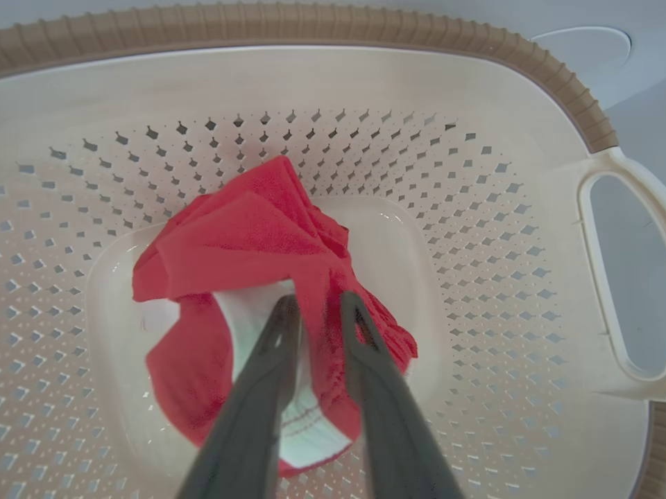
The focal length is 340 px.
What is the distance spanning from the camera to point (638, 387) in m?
0.142

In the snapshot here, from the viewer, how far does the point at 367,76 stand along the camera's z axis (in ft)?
0.423

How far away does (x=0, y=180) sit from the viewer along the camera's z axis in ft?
0.368

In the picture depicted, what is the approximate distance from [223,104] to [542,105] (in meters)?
0.130

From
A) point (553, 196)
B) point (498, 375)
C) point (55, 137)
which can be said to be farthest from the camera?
point (498, 375)

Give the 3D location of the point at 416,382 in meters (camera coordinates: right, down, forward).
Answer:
(0.058, 0.094, 0.238)

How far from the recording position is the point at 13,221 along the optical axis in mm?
130

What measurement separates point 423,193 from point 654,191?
11.6cm

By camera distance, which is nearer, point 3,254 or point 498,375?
point 3,254

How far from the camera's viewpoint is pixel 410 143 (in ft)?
0.591

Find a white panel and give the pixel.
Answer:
[254, 312]

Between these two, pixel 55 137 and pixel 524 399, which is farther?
pixel 524 399

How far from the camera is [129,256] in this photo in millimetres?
199

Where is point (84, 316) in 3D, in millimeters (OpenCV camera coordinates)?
(-141, 38, 188)

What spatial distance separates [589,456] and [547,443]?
2.0 centimetres

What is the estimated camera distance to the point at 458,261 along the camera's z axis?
224 mm

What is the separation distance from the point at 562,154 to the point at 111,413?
270mm

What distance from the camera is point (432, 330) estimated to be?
245 mm
